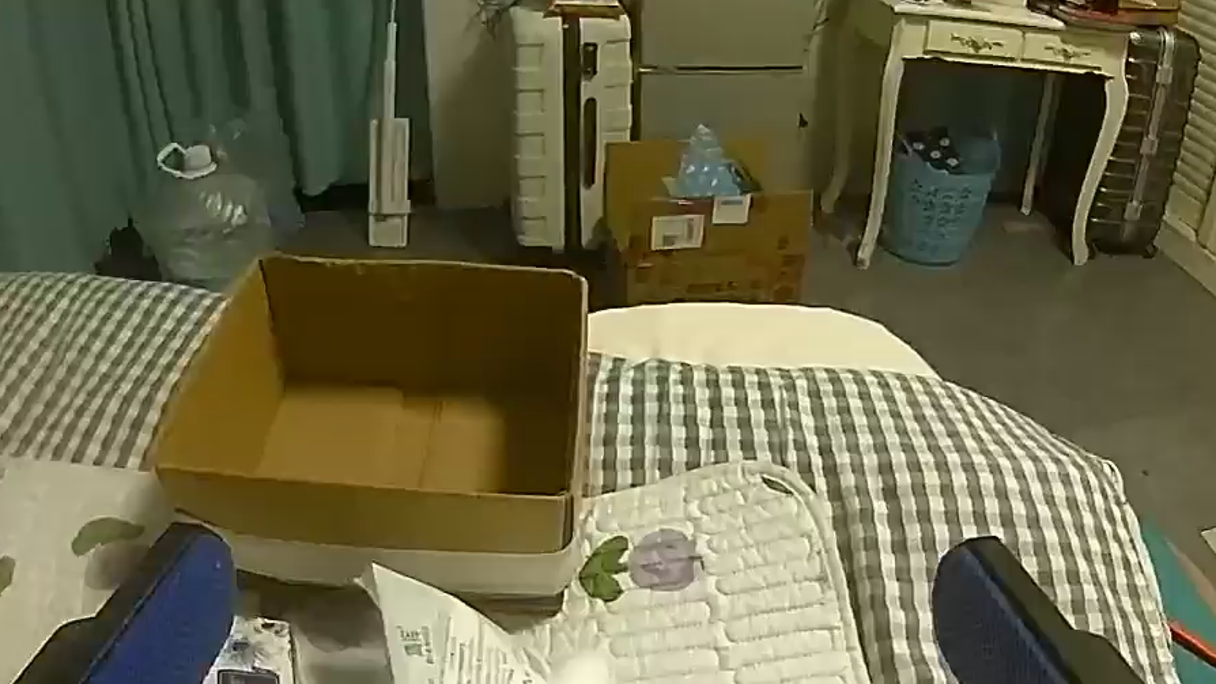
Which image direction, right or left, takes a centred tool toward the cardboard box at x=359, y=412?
left
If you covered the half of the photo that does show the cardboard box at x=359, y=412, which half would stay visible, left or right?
right
